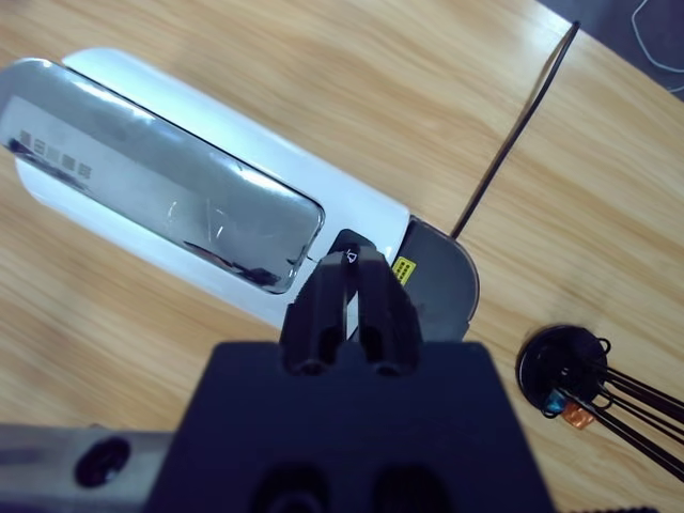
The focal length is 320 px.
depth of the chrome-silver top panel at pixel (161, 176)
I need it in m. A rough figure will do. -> 0.15 m
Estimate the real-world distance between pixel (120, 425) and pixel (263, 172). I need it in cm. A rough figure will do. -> 41 cm
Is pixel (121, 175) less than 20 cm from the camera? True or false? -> true
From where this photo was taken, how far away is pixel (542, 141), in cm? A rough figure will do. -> 37 cm
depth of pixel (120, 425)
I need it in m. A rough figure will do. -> 0.38 m
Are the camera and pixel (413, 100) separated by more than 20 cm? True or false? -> true
